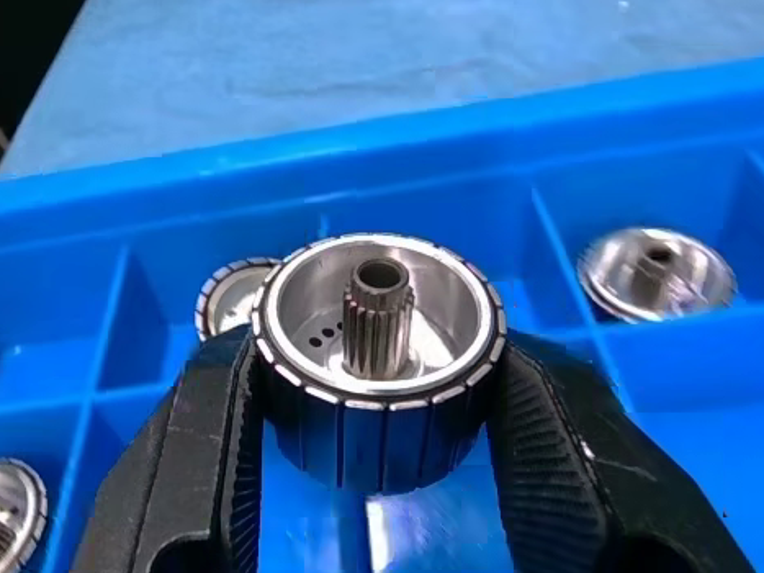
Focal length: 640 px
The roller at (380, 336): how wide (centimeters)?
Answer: 3 centimeters
